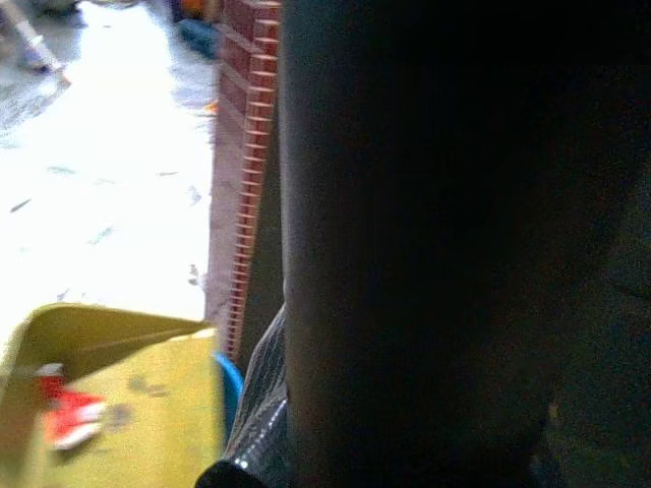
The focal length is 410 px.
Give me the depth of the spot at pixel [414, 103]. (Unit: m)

0.054 m.

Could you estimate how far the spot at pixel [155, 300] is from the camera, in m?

1.030 m.

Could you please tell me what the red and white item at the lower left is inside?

The red and white item is inside a yellow container.

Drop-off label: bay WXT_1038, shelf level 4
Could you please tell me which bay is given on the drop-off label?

The drop-off label gives bay WXT_1038.

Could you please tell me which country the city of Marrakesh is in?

Marrakesh is in Morocco.

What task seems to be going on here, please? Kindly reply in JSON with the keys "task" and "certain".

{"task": "possibly picking up litter or scraps and collecting them", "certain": false}

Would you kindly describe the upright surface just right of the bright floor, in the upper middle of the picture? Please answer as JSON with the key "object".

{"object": "reddish surface with a ribbed, brick-like edge"}

